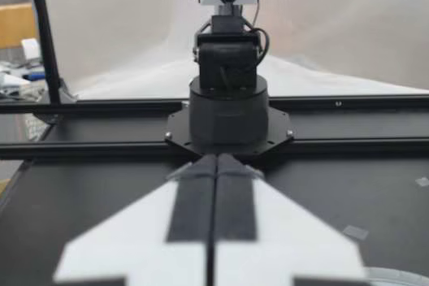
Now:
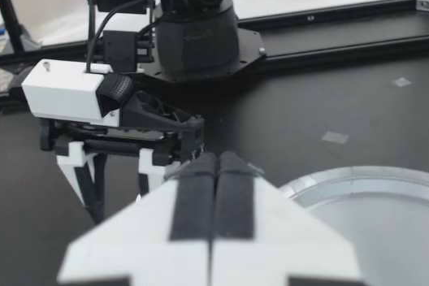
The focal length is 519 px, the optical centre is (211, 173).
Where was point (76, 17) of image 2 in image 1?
[113, 75]
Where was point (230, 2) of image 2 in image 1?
[265, 85]
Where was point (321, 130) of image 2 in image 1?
[342, 222]
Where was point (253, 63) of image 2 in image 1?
[280, 145]
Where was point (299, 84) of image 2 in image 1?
[323, 171]
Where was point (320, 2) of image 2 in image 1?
[348, 87]
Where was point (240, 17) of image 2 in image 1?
[271, 95]
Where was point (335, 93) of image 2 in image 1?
[357, 184]
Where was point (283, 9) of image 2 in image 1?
[312, 90]
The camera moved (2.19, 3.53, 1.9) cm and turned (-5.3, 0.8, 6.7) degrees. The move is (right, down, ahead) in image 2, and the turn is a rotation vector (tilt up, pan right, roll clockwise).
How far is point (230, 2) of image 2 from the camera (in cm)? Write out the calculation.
In image 1: (265, 85)
Lens distortion: small
With the camera's turn undone = (265, 85) rotated by (5.3, -0.8, -6.7) degrees = (245, 29)
Parallax in y = 29 - 2 = 27 px
Pixels from centre = 29 - 173 = -144 px
Depth = (focal length × move down - pixels from centre × move ahead) / parallax = (519 × 3.53 - (-144) × 1.9) / 27 = (1832.07 - (-273.6)) / 27 = 2105.67 / 27 = 78.0 cm
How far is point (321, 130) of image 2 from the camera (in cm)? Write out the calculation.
In image 1: (342, 222)
Lens distortion: small
With the camera's turn undone = (342, 222) rotated by (5.3, -0.8, -6.7) degrees = (336, 159)
Parallax in y = 159 - 130 = 29 px
Pixels from centre = 159 - 173 = -14 px
Depth = (focal length × move down - pixels from centre × move ahead) / parallax = (519 × 3.53 - (-14) × 1.9) / 29 = (1832.07 - (-26.6)) / 29 = 1858.67 / 29 = 64.1 cm
